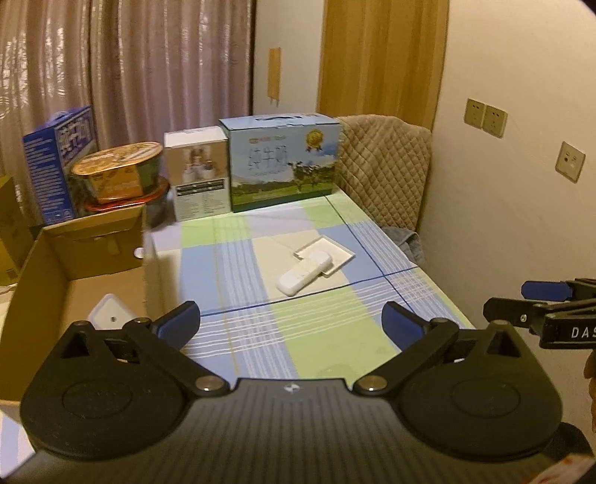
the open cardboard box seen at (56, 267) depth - 37.1 centimetres
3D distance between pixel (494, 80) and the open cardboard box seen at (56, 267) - 123.3 centimetres
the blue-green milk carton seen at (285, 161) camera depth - 62.6 centimetres
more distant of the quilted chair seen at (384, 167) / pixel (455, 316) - The quilted chair seen at (384, 167)
